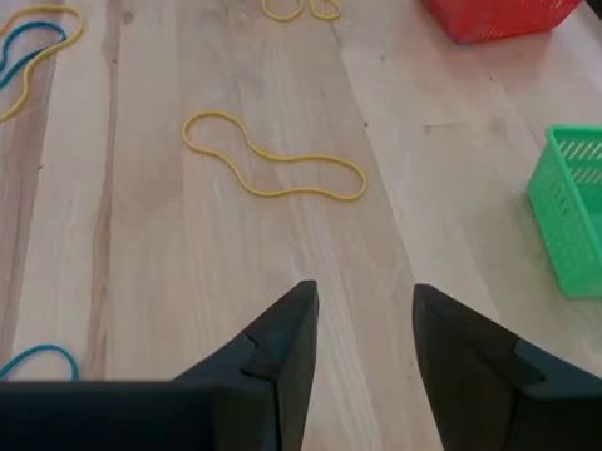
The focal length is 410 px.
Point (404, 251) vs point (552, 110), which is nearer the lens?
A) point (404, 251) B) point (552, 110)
A)
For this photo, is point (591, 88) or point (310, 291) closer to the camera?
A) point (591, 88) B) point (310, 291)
B)
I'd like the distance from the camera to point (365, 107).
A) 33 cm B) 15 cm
A)
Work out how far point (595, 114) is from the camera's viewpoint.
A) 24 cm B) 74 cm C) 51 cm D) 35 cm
D)
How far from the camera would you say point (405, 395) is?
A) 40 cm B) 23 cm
B)
